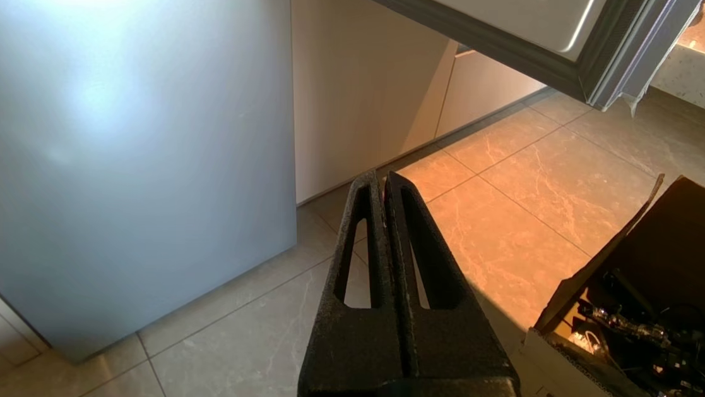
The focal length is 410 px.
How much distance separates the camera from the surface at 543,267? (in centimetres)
120.9 cm

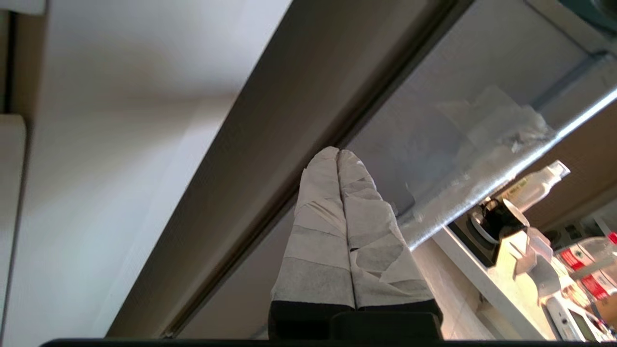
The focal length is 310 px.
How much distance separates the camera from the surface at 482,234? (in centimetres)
80.3 cm

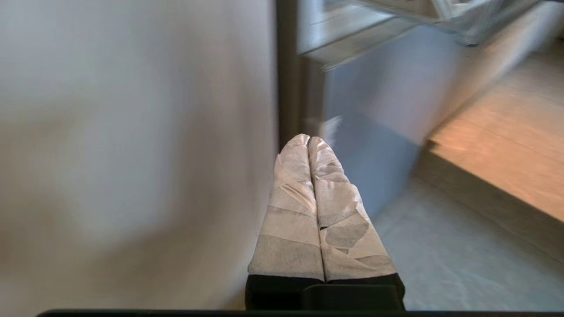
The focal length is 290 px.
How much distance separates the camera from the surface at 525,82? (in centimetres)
185.7 cm

